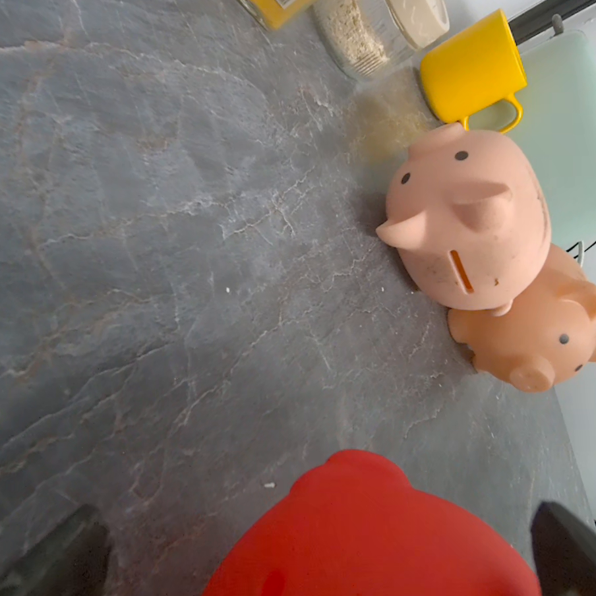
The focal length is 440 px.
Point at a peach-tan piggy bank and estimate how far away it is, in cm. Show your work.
Position in the image: (467, 210)
Edge pixels: (387, 196), (549, 241)
Apparent size = √((549 - 387)² + (241 - 196)²) = 168 px
Real size ≈ 10.3 cm
Depth = focal length × real size / apparent size = 440 × 10.3 / 168 = 27.0 cm
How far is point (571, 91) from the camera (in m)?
0.486
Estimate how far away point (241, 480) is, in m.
0.159
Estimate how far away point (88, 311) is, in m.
0.131
